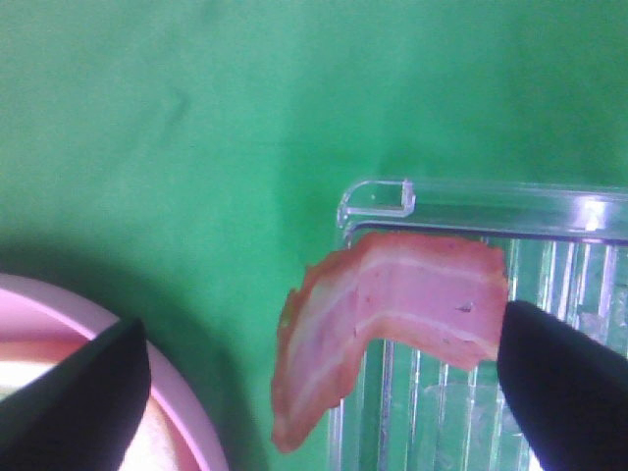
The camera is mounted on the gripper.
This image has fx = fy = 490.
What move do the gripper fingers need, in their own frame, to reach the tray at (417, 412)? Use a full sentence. To land the fingertips on the tray at (417, 412), translate the gripper 0.045m right, 0.079m down and 0.063m forward.
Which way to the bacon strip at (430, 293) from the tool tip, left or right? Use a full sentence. To bring the tool in line with the bacon strip at (430, 293), nudge it right.
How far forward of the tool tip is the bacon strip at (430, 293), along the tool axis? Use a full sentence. The fingertips would come level with the bacon strip at (430, 293) after a forward move of 0.063m.
